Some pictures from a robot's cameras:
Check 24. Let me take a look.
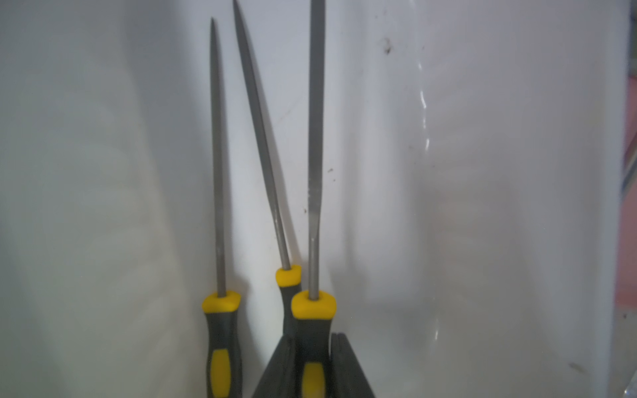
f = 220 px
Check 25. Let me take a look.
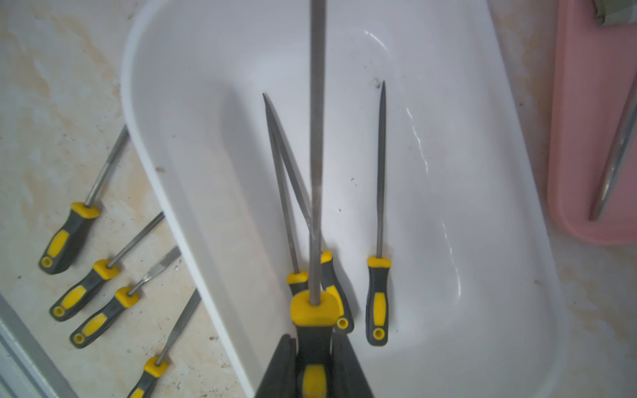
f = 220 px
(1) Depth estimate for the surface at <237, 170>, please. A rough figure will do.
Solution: 16 centimetres.
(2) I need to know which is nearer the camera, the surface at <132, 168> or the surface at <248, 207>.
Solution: The surface at <248, 207>.
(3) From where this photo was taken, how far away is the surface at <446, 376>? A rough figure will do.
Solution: 14 centimetres.
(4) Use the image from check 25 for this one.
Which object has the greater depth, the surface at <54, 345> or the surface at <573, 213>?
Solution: The surface at <54, 345>.
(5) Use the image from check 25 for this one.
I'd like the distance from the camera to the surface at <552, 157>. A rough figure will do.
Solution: 15 centimetres.
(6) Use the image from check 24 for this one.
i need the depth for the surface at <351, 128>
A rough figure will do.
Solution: 11 centimetres.
